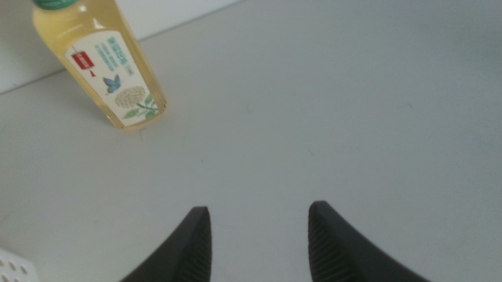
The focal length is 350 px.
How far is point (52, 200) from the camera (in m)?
0.352
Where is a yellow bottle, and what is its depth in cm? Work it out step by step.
Position in the image: (100, 64)
Opposite edges: (71, 74), (131, 34)
Size in pixels = √((131 - 71)² + (74 - 34)²) = 72 px
Physical size ≈ 6.2 cm
Depth = focal length · physical size / size in pixels = 350 · 6.2 / 72 = 30.1 cm
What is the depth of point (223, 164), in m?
0.356
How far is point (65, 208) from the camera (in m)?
0.347
